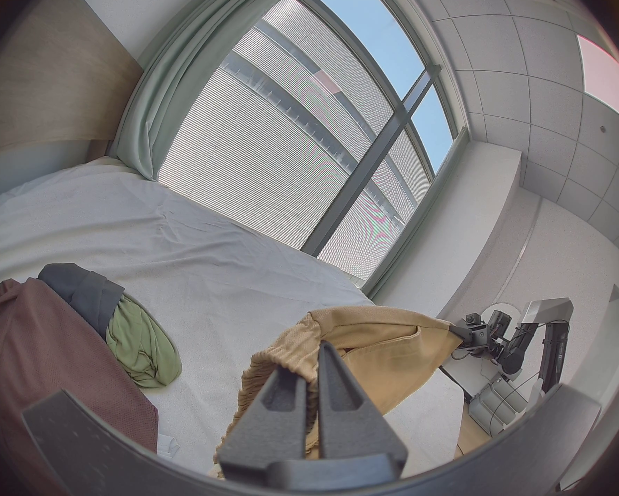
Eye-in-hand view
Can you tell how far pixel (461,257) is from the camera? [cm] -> 159.4 centimeters
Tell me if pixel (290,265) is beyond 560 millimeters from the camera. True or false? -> true
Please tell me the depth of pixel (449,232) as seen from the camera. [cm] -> 174.6 centimeters
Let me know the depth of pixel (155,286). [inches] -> 11.9 inches
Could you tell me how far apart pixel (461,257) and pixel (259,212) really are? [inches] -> 81.1 inches
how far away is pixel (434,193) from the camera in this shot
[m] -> 1.854 meters
